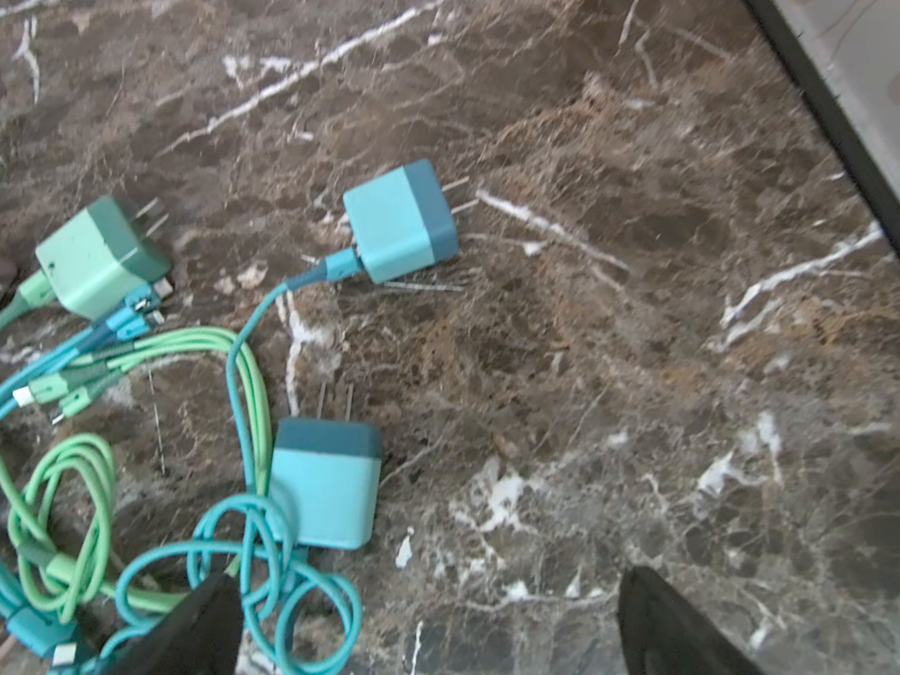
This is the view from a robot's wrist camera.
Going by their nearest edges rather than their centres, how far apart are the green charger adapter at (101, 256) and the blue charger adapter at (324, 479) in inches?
4.0

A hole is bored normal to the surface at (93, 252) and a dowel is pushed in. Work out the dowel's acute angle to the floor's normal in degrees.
3

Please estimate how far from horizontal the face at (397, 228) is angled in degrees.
5

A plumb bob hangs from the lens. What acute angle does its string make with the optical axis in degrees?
17

